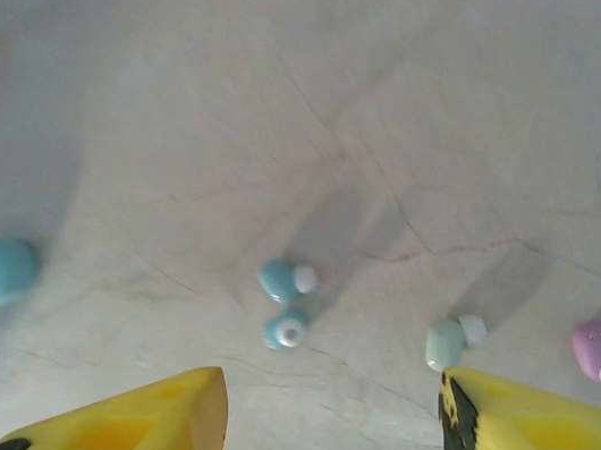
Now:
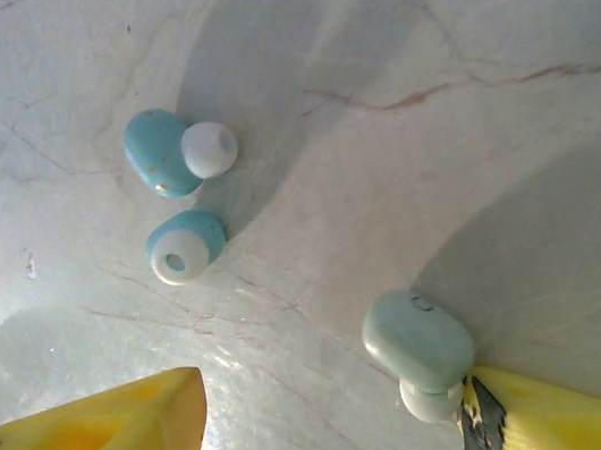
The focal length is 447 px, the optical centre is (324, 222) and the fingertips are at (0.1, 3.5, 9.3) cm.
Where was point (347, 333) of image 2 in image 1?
[374, 373]
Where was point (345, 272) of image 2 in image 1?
[372, 340]
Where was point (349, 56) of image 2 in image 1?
[375, 239]
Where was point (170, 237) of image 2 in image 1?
[287, 321]
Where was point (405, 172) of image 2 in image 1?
[402, 289]
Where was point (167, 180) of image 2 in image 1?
[284, 293]
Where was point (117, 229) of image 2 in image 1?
[228, 326]
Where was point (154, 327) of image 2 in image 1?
[246, 387]
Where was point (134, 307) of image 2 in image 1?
[231, 376]
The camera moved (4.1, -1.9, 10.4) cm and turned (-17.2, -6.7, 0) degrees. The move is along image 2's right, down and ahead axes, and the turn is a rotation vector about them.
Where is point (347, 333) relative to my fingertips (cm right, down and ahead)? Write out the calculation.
In image 1: (374, 373)
Lens distortion: small
Without the rotation = (374, 373) rotated by (17.2, 6.7, 0) degrees = (424, 235)
Disparity in y = 235 - 333 = -98 px
Pixels from centre = 235 - 222 = 13 px
Depth = (focal length * move down - pixels from centre * move ahead) / disparity = (447 * (-1.9) - 13 * 10.4) / (-98) = (-849.3 - 135.2) / (-98) = -984.5 / (-98) = 10.0 cm
Right of the camera = (x - centre x) * depth / focal length = (347 - 324) * 10.0 / 447 = 0.5 cm
Down from the camera = (y - centre y) * depth / focal length = (333 - 222) * 10.0 / 447 = 2.5 cm
Offset = (right, down, depth) - fingertips = (0.5, 2.5, 10.0) - (0.1, 3.5, 9.3) = (0.4, -1.0, 0.7) cm
Between the fingers? maybe
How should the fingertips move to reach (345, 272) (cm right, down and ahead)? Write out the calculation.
In image 1: (372, 340)
Lens distortion: small
Without the rotation = (372, 340) rotated by (17.2, 6.7, 0) degrees = (424, 204)
Disparity in x = 424 - 345 = 79 px
Pixels from centre = 424 - 324 = 100 px
Depth = (focal length * move right - pixels from centre * move ahead) / disparity = (447 * 4.1 - 100 * 10.4) / 79 = (1832.7 - 1040) / 79 = 792.7 / 79 = 10.0 cm
Right of the camera = (x - centre x) * depth / focal length = (345 - 324) * 10.0 / 447 = 0.5 cm
Down from the camera = (y - centre y) * depth / focal length = (272 - 222) * 10.0 / 447 = 1.1 cm
Offset = (right, down, depth) - fingertips = (0.5, 1.1, 10.0) - (0.1, 3.5, 9.3) = (0.4, -2.4, 0.7) cm
Between the fingers? no
